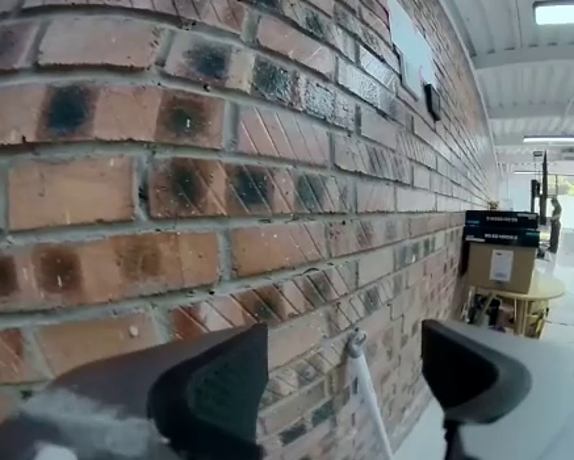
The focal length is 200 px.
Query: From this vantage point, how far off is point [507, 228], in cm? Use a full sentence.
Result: From where the picture was taken, point [507, 228] is about 53.9 cm away.
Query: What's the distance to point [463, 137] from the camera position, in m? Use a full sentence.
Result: Point [463, 137] appears at a camera distance of 0.652 m.
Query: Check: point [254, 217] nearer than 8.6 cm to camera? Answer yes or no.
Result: no
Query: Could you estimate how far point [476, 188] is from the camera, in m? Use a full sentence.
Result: From where the picture was taken, point [476, 188] is about 0.915 m away.
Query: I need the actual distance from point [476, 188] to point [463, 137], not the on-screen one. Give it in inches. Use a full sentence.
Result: Point [476, 188] and point [463, 137] are 20.5 in apart.
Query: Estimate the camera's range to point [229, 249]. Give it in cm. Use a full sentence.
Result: The distance from the camera to point [229, 249] is 18.7 cm.
